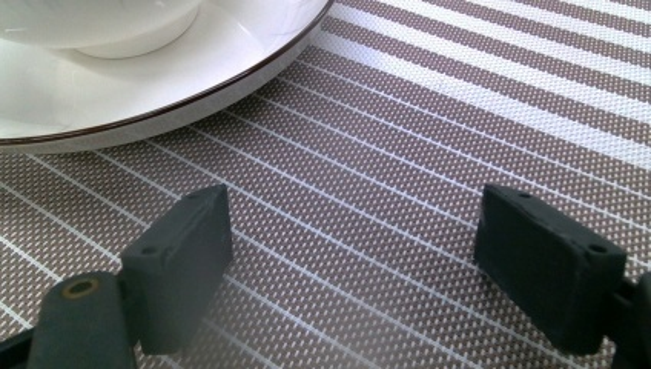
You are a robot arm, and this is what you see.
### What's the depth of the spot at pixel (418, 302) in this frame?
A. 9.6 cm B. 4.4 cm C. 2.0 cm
A

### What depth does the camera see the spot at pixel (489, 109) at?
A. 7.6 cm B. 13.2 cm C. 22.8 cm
B

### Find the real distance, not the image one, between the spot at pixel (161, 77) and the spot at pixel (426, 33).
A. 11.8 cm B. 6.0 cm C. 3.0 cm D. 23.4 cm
A

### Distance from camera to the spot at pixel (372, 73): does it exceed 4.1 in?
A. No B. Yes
B

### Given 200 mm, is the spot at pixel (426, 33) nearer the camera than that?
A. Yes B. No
A

